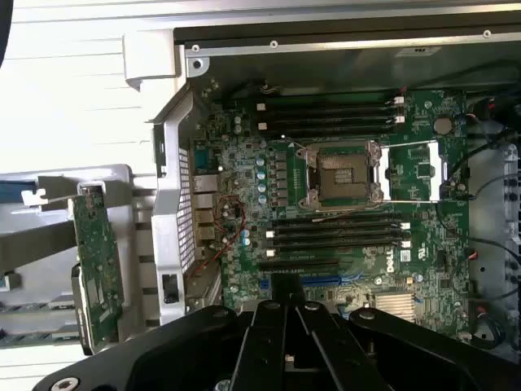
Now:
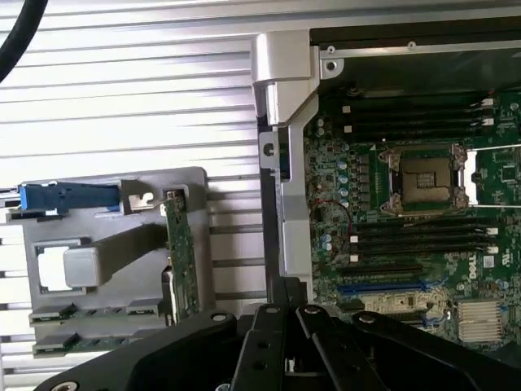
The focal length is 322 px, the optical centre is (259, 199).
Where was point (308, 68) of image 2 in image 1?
[172, 66]
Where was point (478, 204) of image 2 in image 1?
[393, 200]
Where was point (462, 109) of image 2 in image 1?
[377, 107]
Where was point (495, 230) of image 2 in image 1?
[407, 225]
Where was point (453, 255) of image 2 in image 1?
[371, 249]
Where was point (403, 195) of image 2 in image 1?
[321, 191]
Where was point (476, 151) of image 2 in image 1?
[389, 147]
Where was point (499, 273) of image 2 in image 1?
[415, 266]
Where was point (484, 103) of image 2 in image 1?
[396, 100]
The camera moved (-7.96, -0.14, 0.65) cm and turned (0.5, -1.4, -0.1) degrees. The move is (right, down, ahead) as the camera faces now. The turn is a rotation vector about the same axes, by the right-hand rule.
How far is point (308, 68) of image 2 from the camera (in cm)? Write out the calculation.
In image 1: (172, 66)
Lens distortion: small
Corrected for the turn = (172, 66) rotated by (-0.5, 1.4, 0.1) degrees = (181, 70)
Disparity in x = 181 - 308 = -127 px
Pixels from centre = 181 - 259 = -78 px
Depth = (focal length × move right - pixels from centre × move ahead) / disparity = (322 × (-7.96) - (-78) × 0.65) / (-127) = (-2563.12 - (-50.7)) / (-127) = -2512.42 / (-127) = 19.8 cm
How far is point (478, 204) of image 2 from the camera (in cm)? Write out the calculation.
In image 1: (393, 200)
Lens distortion: small
Corrected for the turn = (393, 200) rotated by (-0.5, 1.4, 0.1) degrees = (402, 203)
Disparity in x = 402 - 478 = -76 px
Pixels from centre = 402 - 259 = 143 px
Depth = (focal length × move right - pixels from centre × move ahead) / disparity = (322 × (-7.96) - 143 × 0.65) / (-76) = (-2563.12 - 92.95) / (-76) = -2656.07 / (-76) = 34.9 cm
